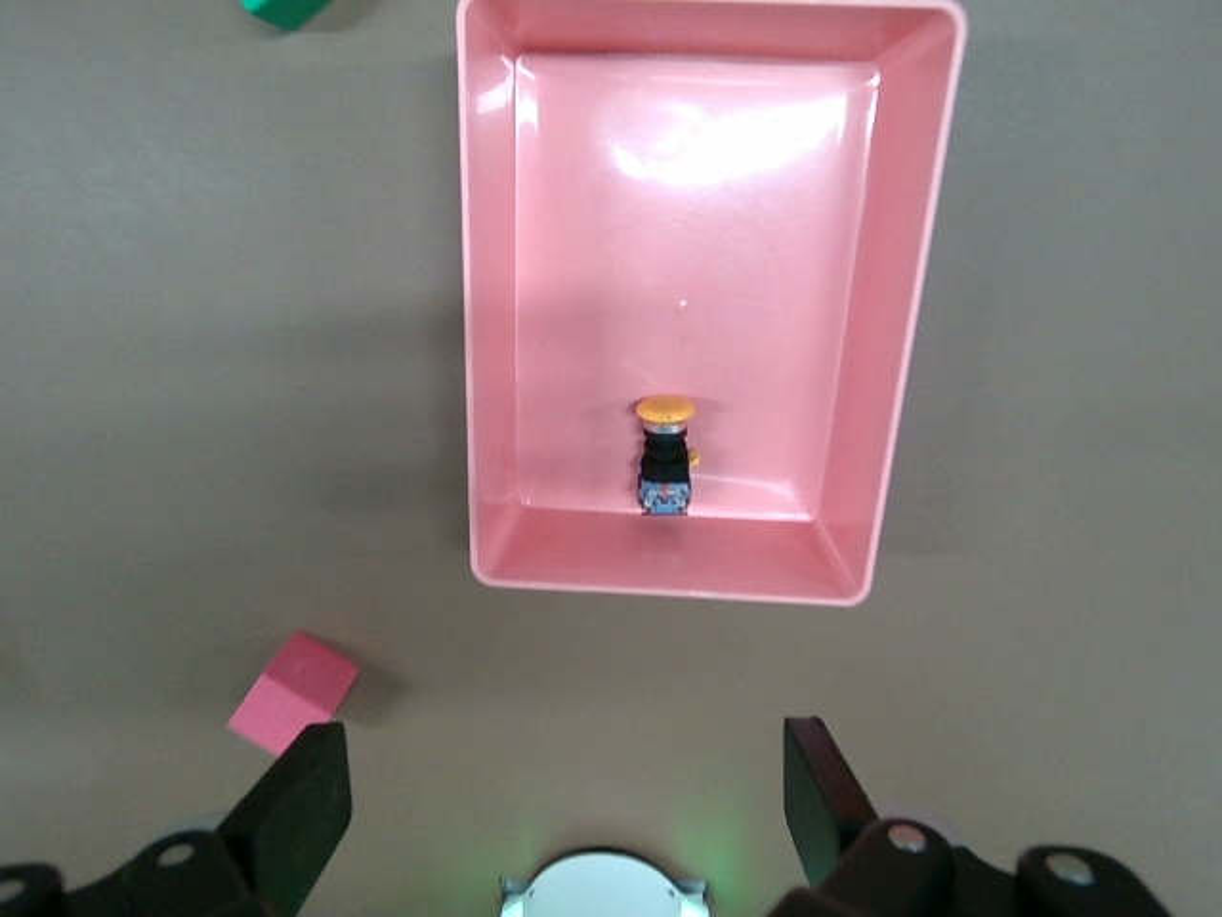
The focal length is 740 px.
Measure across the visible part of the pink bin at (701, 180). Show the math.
True size ≈ 24.2 cm
Edges: (466, 299), (916, 303)
Size in the image = √((916 - 466)² + (303 - 299)²) = 450 px
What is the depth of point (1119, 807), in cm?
60.6
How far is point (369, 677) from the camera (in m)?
0.601
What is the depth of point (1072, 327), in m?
0.478
